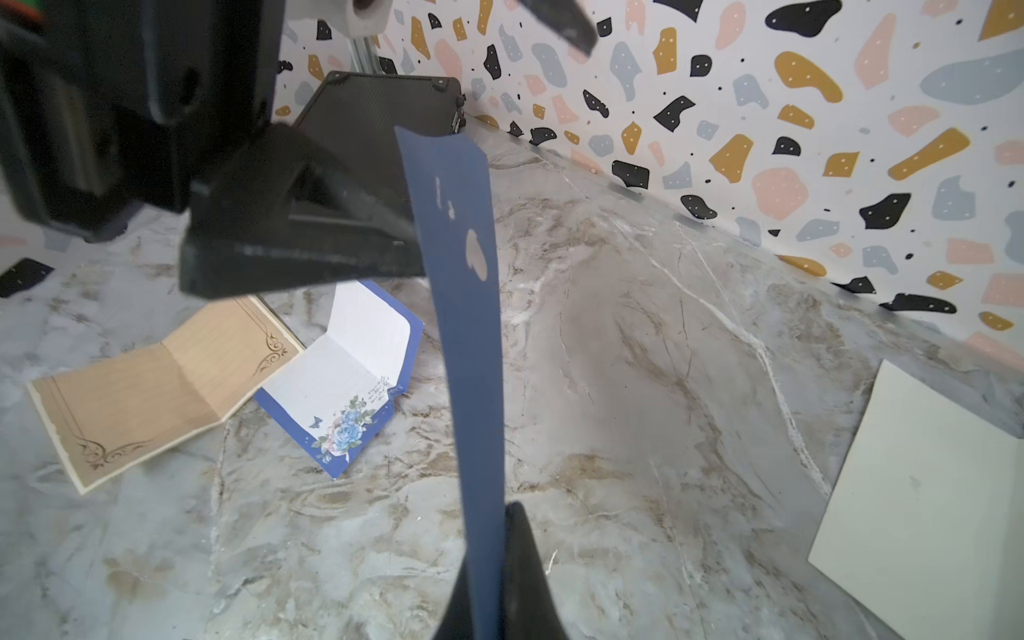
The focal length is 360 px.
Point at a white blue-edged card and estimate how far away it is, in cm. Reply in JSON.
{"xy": [328, 398], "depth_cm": 34.1}
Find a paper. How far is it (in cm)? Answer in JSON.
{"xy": [919, 543], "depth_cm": 28.3}
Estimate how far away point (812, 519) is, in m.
0.29
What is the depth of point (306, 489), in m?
0.31
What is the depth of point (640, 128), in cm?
45.8
